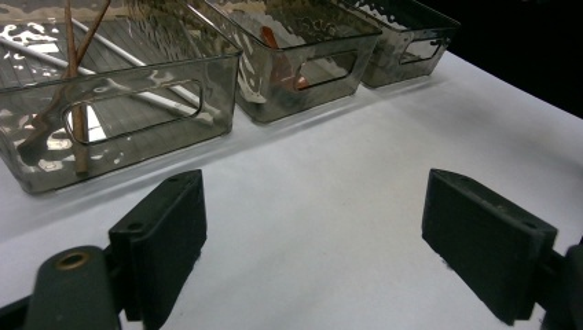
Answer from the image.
[request] Please estimate how far the spot at (359,301) lies from the spot at (534,123). Report lengths in cm.
[reply] approximately 40.5 cm
[request] Now find how far the spot at (211,263) is from the spot at (211,303). Report lengths in cm.
[reply] approximately 2.4 cm
[request] I'd like the distance from the camera to the spot at (395,106). Report lengths in cm.
[reply] approximately 36.5 cm
[request] When you look at this photo, can you tell me which of the two, the spot at (211,303) or the spot at (103,154), is positioned farther away from the camera that took it?
[reply] the spot at (103,154)
